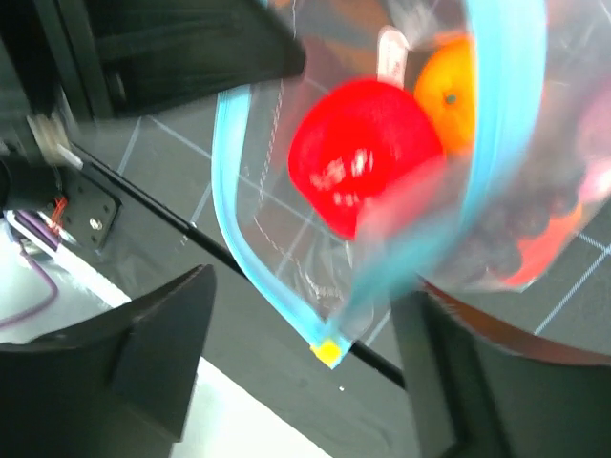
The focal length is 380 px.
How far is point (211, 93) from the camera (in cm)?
13.1
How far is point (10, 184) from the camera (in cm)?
36.5
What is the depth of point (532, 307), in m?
0.302
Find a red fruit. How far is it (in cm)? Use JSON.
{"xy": [368, 135], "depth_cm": 16.9}
